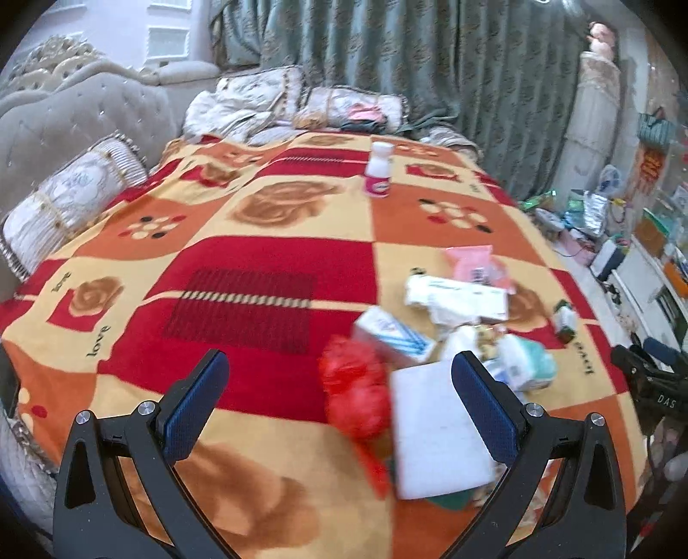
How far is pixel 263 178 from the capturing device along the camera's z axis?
1.772ft

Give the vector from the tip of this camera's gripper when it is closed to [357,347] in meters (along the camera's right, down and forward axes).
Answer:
(0.012, 0.013, 0.056)

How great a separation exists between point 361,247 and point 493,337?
21.1 centimetres

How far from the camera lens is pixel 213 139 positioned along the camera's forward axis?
1.005 meters

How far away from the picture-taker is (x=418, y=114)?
152.0cm

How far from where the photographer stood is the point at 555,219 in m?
1.484

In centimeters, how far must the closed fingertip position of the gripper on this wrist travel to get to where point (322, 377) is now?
5.8

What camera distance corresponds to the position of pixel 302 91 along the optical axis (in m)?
1.463

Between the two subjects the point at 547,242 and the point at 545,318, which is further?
the point at 547,242

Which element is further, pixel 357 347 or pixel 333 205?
pixel 333 205

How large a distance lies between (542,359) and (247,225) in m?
0.421

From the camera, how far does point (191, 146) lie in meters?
0.778

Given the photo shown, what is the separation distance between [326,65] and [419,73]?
0.646 meters

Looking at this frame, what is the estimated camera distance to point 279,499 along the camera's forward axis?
138mm

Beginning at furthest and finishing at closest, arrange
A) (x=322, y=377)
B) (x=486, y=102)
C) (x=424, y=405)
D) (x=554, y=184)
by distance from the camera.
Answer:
(x=554, y=184), (x=486, y=102), (x=322, y=377), (x=424, y=405)

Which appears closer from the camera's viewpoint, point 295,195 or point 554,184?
point 295,195

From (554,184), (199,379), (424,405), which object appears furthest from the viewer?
(554,184)

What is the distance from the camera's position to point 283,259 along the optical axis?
13.17 inches

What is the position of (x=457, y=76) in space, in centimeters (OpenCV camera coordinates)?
(84.2, -147.4, 134.6)

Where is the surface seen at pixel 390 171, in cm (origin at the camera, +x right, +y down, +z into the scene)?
(9.5, -21.2, 47.6)

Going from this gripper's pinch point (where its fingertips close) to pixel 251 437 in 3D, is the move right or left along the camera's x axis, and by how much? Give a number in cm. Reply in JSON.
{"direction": "left", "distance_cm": 6.9}

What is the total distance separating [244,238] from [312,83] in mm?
1727

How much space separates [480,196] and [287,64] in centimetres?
175.9

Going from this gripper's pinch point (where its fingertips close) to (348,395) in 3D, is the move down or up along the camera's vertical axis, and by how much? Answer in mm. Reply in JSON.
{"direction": "down", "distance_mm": 38}

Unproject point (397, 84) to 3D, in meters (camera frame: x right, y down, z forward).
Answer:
(0.380, -1.310, 1.380)

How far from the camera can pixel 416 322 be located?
275 mm

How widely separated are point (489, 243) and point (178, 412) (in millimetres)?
477
